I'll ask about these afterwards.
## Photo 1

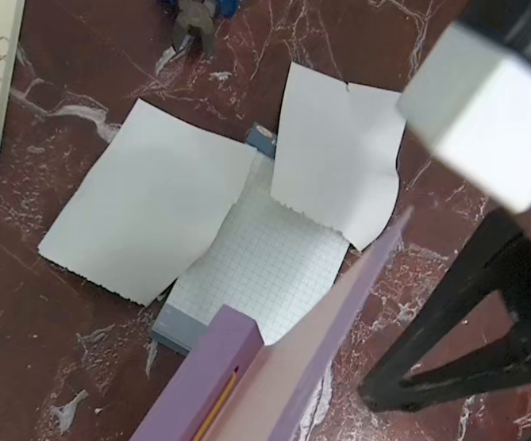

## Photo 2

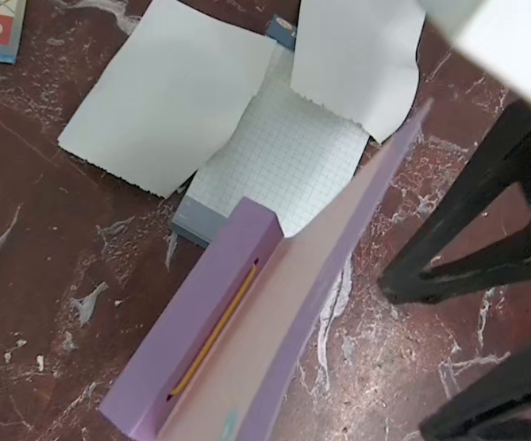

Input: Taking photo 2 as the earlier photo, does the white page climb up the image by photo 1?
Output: no
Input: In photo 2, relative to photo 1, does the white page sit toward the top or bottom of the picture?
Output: top
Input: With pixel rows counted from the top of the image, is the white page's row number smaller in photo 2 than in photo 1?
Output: yes
